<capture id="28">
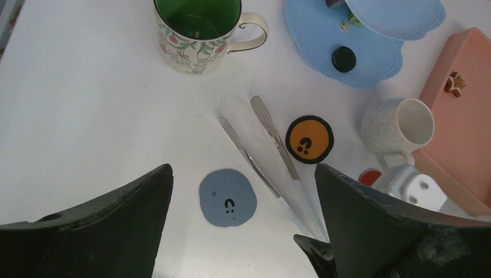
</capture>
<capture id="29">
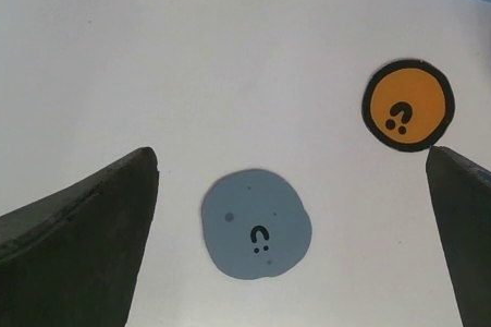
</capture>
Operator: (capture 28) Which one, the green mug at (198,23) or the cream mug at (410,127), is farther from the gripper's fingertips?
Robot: The cream mug.
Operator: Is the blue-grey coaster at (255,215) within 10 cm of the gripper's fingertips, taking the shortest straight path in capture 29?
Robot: No.
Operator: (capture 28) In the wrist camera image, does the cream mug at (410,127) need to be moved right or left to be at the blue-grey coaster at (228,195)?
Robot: Left.
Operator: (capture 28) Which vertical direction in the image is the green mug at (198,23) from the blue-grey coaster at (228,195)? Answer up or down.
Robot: Up.
